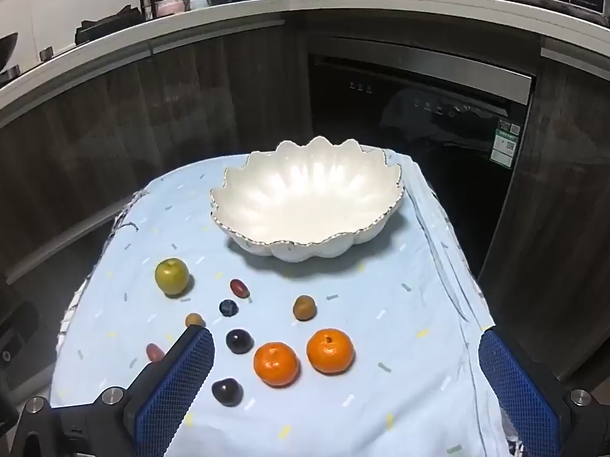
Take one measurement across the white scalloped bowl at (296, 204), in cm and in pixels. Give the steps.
Physical size ≈ 27.1 cm
Opposite edges: (212, 211), (402, 187)
Size in the image = √((402 − 212)² + (211 − 187)²) = 192 px
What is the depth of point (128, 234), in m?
0.474
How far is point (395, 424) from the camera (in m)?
0.252
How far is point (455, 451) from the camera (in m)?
0.218
